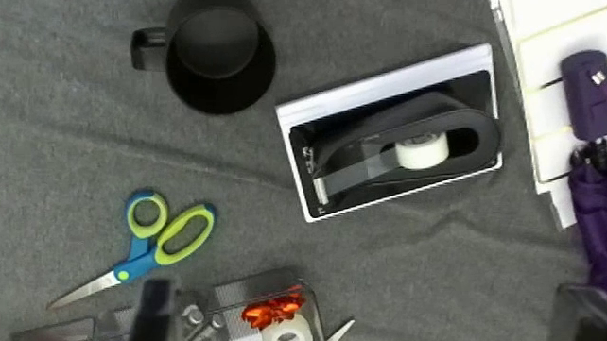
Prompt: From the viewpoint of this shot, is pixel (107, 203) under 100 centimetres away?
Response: yes

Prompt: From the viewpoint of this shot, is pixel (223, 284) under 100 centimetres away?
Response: yes

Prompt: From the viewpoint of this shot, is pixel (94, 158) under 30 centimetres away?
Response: no

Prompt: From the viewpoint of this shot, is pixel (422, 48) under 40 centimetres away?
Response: no

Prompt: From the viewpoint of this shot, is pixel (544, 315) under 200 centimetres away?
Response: yes

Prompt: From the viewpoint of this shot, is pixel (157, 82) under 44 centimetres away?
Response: no

